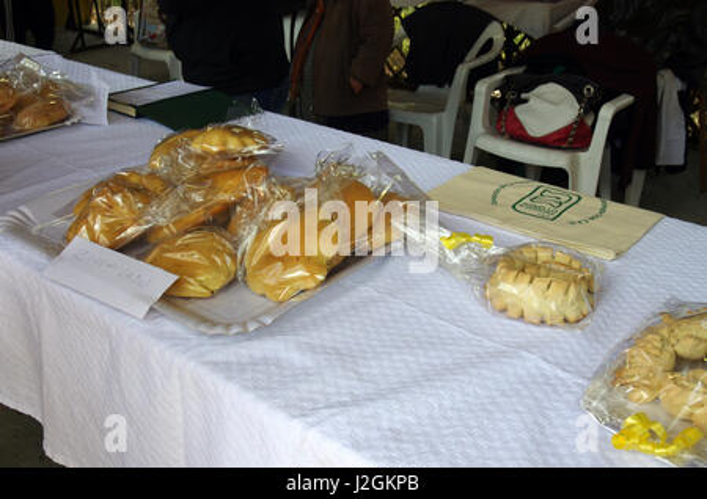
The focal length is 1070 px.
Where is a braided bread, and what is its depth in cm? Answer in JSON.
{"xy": [541, 286], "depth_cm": 127.1}
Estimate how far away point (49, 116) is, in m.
1.94
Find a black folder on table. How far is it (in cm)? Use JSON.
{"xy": [179, 105], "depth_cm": 205.7}
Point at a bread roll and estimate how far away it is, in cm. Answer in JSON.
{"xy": [296, 258], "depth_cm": 130.6}
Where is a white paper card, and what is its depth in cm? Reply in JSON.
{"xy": [109, 276], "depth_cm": 132.0}
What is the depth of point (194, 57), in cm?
268.1
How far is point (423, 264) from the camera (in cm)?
143.7
